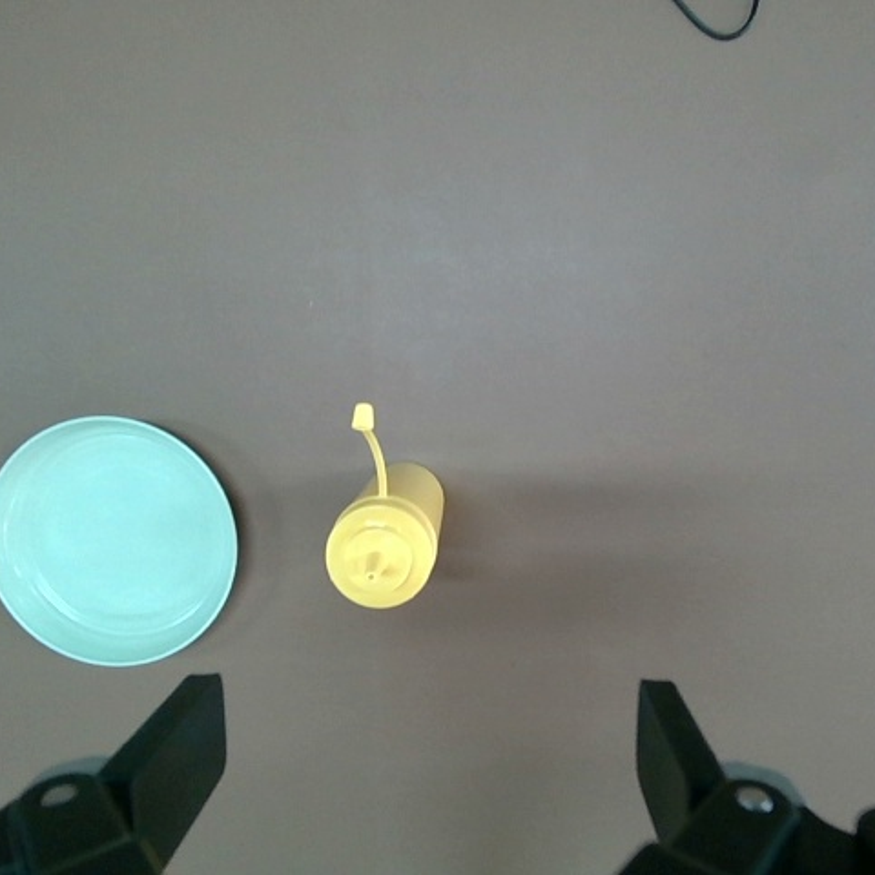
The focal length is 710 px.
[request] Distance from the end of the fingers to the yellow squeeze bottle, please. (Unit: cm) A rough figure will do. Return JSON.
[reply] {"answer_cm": 23}
